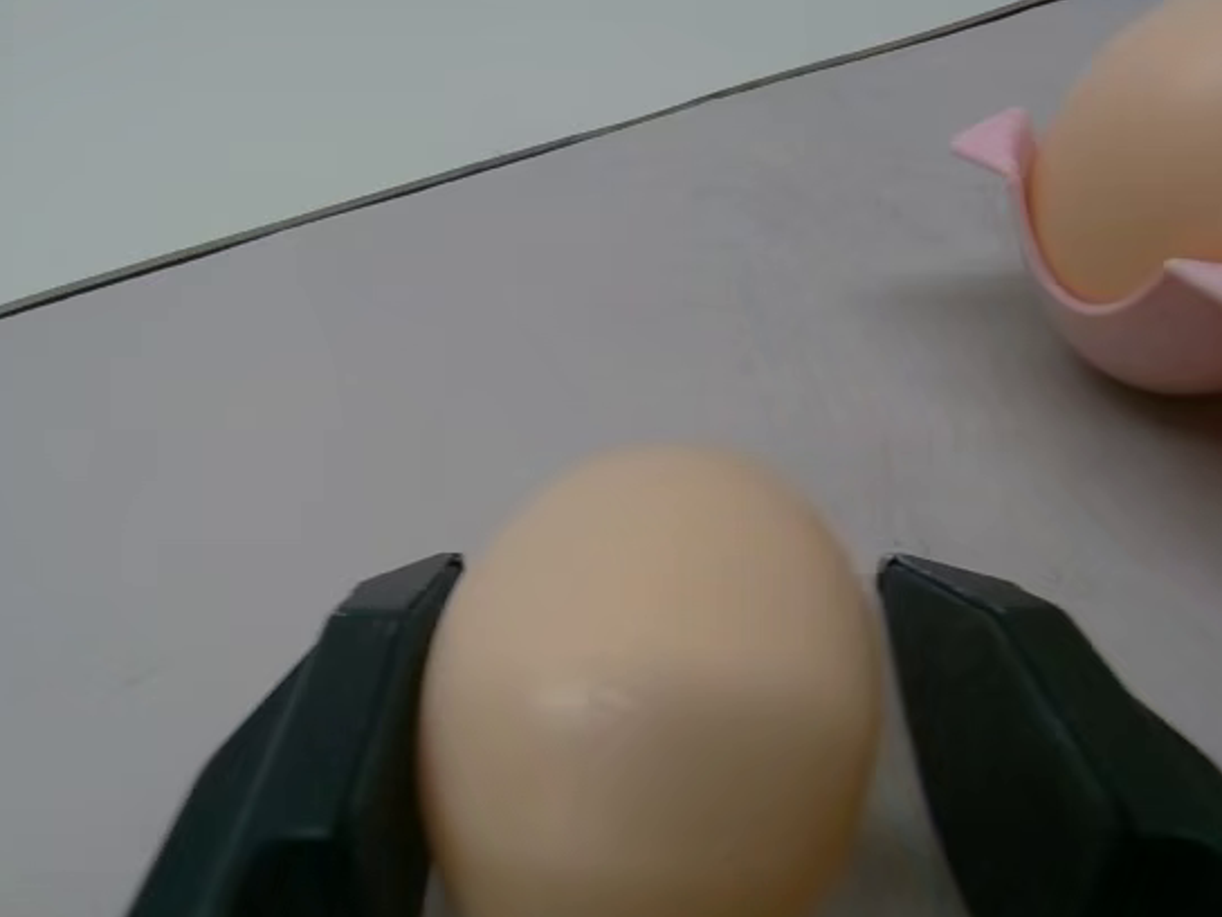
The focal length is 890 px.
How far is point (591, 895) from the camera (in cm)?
6.4
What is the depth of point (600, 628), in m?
0.07
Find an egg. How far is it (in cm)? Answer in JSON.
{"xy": [650, 700], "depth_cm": 6.6}
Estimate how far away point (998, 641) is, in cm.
7.5
